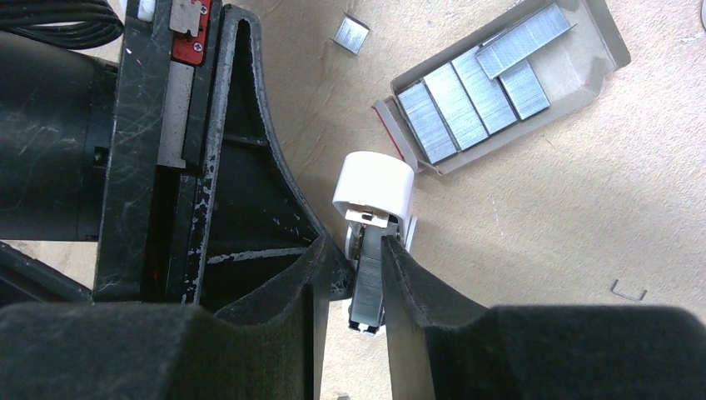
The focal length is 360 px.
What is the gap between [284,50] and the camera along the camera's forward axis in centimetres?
16.7

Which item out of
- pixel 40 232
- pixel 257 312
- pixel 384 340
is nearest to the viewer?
pixel 257 312

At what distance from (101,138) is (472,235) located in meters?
0.143

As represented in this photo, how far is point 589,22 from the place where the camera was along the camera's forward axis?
13.7cm

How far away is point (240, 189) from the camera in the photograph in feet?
0.413

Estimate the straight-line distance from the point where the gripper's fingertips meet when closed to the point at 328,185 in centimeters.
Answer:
3.9

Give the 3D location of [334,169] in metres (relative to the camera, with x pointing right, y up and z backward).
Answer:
(-0.012, 0.018, -0.174)

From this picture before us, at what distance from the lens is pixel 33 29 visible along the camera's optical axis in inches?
3.55

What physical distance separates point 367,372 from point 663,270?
0.146 m

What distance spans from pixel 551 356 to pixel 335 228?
0.494 ft

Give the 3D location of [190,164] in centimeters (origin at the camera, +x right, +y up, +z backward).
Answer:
(-4.8, 1.2, -10.2)

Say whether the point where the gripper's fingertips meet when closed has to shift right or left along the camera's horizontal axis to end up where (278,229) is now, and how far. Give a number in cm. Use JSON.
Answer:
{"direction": "left", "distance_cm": 3.0}

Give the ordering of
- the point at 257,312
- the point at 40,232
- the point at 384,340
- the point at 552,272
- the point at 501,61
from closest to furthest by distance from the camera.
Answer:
the point at 257,312 < the point at 40,232 < the point at 501,61 < the point at 552,272 < the point at 384,340

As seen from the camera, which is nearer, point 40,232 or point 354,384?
point 40,232

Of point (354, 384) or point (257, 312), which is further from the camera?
point (354, 384)

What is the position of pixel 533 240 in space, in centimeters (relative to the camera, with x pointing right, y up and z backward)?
(7.8, -1.5, -16.1)

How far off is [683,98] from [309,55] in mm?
153

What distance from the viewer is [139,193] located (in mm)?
91

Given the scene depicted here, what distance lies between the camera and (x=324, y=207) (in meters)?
0.179

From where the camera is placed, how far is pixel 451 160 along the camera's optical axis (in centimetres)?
15.3

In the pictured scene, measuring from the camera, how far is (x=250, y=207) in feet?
0.425

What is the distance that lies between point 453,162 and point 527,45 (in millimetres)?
53

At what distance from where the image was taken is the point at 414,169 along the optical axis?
151mm

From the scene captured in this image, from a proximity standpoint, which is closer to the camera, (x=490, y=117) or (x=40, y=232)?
(x=40, y=232)

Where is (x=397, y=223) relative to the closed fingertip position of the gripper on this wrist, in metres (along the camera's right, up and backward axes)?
(0.017, 0.008, -0.001)

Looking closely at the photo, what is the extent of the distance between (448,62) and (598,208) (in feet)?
0.291

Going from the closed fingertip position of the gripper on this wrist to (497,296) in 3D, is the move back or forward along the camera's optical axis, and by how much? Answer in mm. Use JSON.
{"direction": "forward", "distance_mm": 20}
